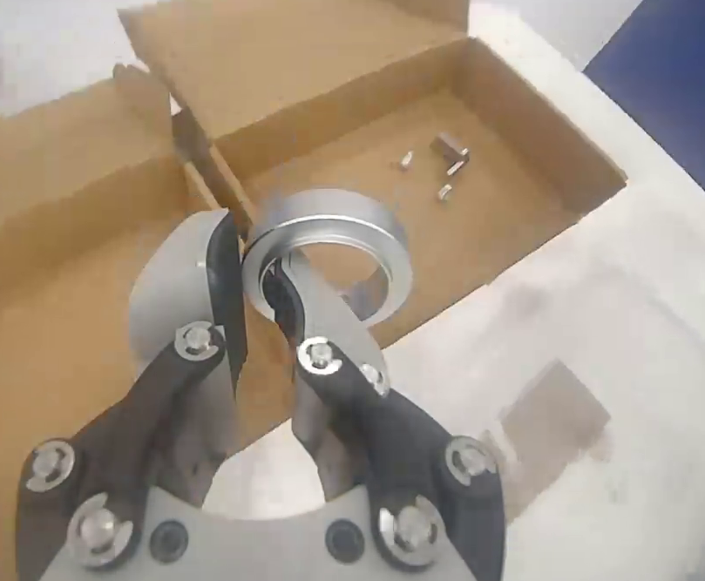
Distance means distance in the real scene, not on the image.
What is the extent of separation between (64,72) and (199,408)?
162.6cm

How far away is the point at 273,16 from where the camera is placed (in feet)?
1.436

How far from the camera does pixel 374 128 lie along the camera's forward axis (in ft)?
1.493

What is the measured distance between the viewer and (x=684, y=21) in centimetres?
98.3

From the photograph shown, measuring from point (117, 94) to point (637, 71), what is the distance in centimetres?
126.6

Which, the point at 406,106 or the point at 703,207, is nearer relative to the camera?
the point at 406,106

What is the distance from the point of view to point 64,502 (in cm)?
5.8

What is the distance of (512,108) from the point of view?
1.494 ft

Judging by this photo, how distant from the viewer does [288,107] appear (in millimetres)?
364

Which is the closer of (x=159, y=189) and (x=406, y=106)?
(x=159, y=189)

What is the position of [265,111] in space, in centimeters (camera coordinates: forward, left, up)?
(35.5, 7.6, 16.1)

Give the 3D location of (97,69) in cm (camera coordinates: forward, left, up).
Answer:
(121.0, 85.6, 75.5)

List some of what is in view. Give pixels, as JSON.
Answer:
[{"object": "silver metal ring", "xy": [326, 246]}]

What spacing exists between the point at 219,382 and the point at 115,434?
0.078 feet

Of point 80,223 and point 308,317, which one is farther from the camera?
point 80,223

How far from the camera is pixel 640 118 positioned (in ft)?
3.904

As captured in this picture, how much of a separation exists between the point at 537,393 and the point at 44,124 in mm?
564

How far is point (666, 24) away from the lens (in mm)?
1019
